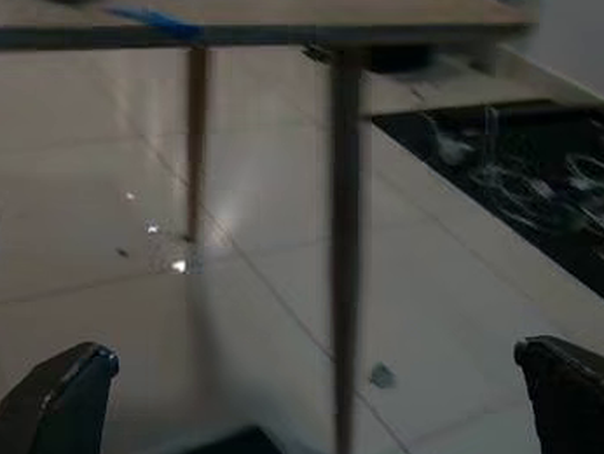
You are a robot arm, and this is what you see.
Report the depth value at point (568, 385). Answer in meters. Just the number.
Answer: 0.097
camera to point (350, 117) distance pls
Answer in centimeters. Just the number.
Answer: 84.0
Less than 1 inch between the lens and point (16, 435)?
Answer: No.
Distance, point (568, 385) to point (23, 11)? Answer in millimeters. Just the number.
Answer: 502
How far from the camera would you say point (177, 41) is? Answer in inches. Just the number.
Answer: 22.1
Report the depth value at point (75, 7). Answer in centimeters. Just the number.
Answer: 53.5
